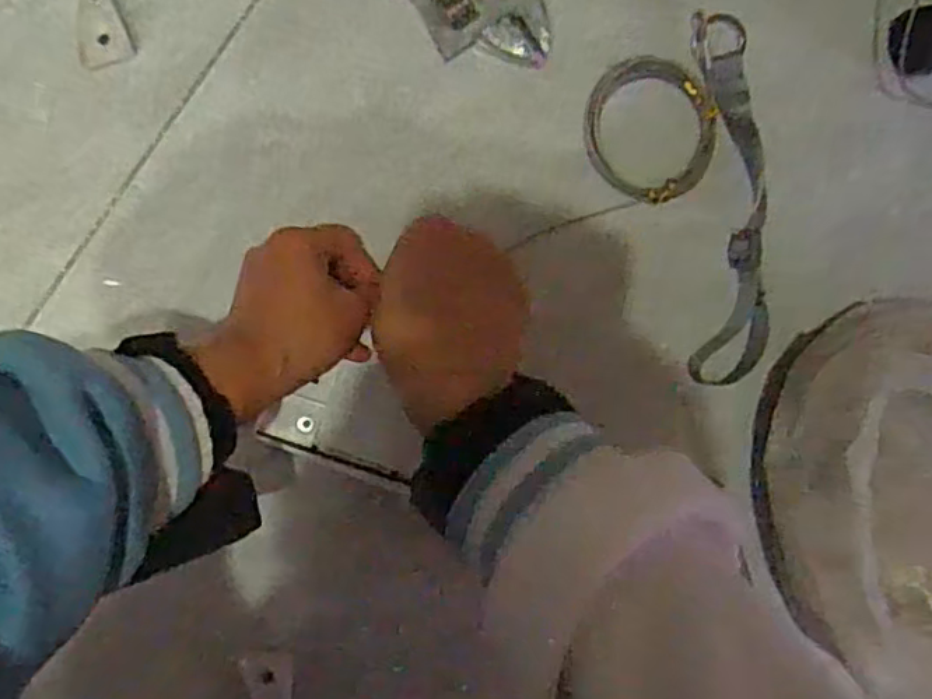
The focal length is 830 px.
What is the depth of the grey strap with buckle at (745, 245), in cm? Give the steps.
Endpoints: (731, 14), (729, 385)
Real size: about 22.3 cm
Size in pixels = sqrt((731 - 729)^2 + (385 - 14)^2) = 371 px
Depth = focal length * real size / size in pixels = 830 * 22.3 / 371 = 49.9 cm
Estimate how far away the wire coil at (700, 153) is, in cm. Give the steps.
Endpoints: (649, 55), (649, 204)
Real size: about 8.9 cm
Size in pixels = 204 - 55 = 149 px
Depth = focal length * real size / size in pixels = 830 * 8.9 / 149 = 49.6 cm
